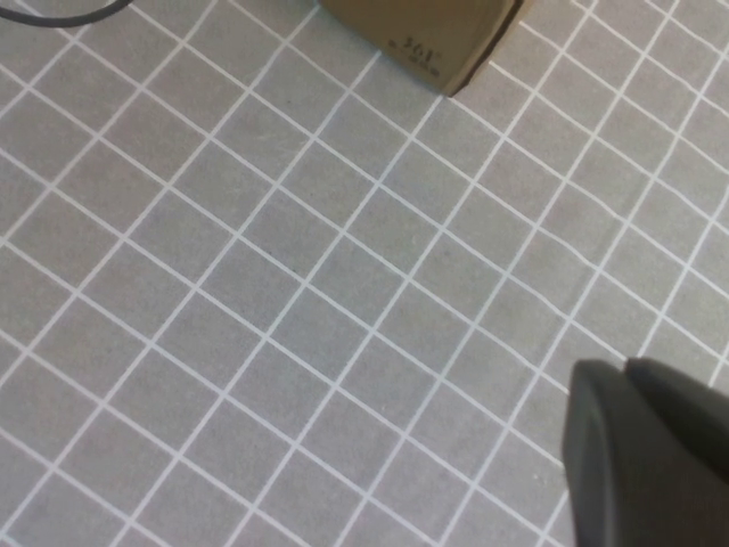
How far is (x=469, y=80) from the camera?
412mm

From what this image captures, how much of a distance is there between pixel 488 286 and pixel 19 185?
0.27 metres

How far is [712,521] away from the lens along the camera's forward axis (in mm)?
65

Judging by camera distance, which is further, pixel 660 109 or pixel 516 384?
pixel 660 109

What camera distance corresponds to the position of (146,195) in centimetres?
39.0

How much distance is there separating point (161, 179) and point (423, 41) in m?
0.17

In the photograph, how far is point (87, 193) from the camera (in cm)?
38.4

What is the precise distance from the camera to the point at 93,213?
382mm

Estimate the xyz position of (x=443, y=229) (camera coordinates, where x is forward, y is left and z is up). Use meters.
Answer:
(0.418, -0.054, 0.032)

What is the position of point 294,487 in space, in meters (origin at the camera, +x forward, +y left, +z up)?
(0.369, 0.032, -0.110)

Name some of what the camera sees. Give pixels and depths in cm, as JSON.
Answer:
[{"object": "bare grey tiled table", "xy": [229, 286], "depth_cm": 38.7}]

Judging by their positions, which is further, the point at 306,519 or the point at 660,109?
the point at 660,109

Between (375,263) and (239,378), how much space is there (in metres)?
0.10

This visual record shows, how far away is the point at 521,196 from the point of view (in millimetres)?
433

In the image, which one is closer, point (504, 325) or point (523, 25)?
point (504, 325)

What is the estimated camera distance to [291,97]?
1.375ft

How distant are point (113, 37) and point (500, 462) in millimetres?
335

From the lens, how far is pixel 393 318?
1.312 ft
